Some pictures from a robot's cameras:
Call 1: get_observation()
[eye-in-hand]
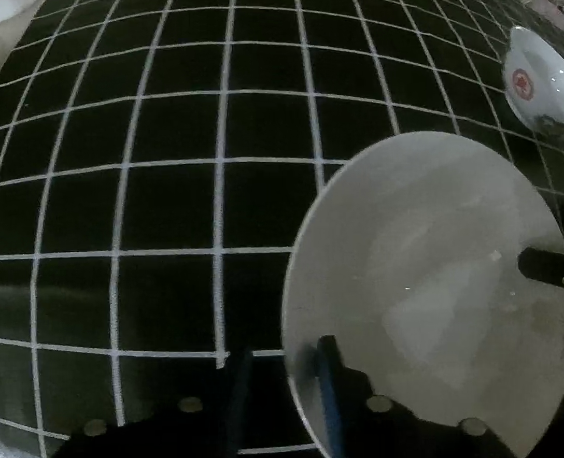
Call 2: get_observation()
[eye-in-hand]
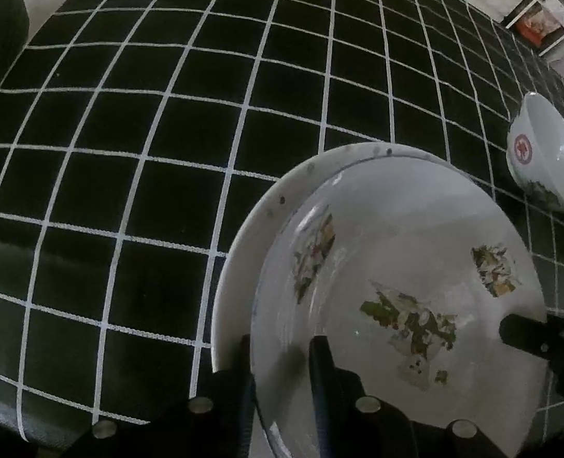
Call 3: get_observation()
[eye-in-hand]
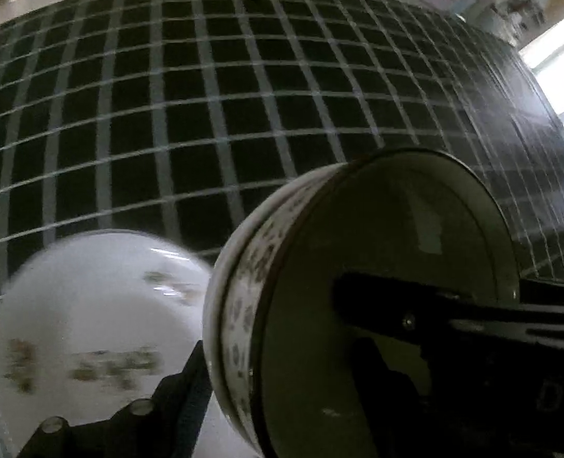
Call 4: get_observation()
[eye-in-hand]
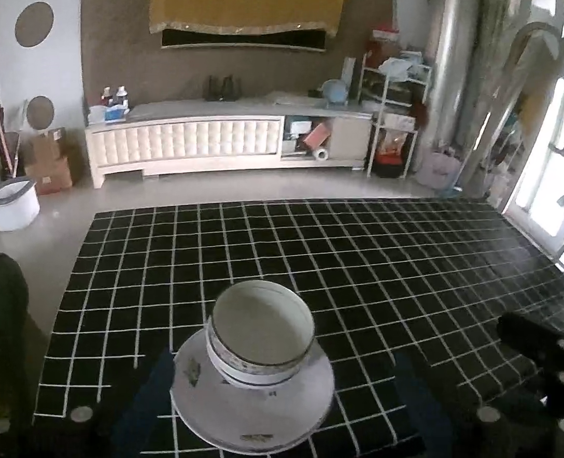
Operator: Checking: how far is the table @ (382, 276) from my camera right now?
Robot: approximately 20.5 inches
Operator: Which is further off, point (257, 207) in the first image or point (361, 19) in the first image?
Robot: point (361, 19) in the first image
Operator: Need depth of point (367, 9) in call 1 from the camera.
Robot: approximately 8.7 inches
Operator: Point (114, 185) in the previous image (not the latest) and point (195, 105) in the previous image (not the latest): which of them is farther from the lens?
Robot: point (195, 105) in the previous image (not the latest)
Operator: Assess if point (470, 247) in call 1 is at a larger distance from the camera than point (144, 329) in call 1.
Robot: yes
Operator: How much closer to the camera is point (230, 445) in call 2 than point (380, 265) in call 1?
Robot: 3.3 inches
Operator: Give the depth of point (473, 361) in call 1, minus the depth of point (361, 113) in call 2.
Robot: -3.1 inches
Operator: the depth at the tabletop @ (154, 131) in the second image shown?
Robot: approximately 7.1 inches
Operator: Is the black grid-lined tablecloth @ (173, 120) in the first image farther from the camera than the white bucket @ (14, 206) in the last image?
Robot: no
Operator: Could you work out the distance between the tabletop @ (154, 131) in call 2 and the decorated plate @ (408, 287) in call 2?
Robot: approximately 6.7 inches
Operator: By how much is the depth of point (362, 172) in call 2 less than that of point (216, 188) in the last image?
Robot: 58.4 inches
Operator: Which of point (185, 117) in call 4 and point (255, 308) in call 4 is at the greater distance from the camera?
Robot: point (185, 117) in call 4
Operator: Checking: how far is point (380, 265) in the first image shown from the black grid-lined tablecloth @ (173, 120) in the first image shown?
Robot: approximately 5.3 inches
